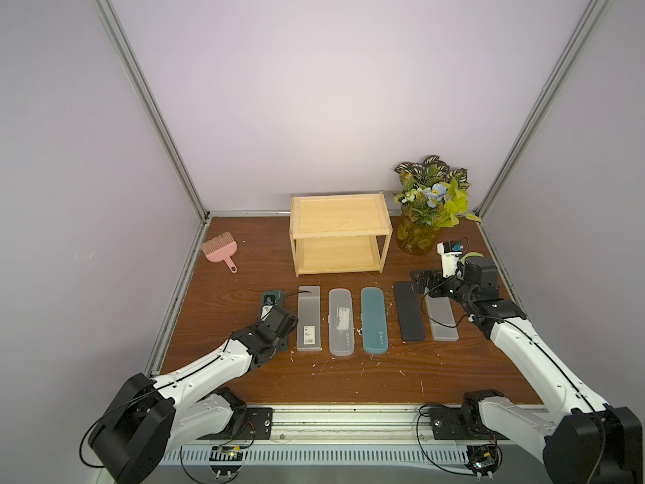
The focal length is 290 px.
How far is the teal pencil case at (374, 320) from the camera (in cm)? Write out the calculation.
Physical span ≈ 21.4 cm
Edges: (372, 286), (375, 353)
Span in the image = sqrt((375 - 372)^2 + (353 - 286)^2) = 67 px
Distance from the camera = focal length * physical span / span in the image = 290 * 21.4 / 67 = 92.6 cm
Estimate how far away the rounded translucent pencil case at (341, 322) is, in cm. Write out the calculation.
Physical span ≈ 21.8 cm
Edges: (341, 288), (341, 357)
Span in the image = 357 - 288 = 69 px
Distance from the camera = focal length * physical span / span in the image = 290 * 21.8 / 69 = 91.6 cm
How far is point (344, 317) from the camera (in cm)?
92.3
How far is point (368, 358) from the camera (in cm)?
85.6
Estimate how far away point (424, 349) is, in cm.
87.5
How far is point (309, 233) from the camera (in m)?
0.885
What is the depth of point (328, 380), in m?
0.822
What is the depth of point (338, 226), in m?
0.912
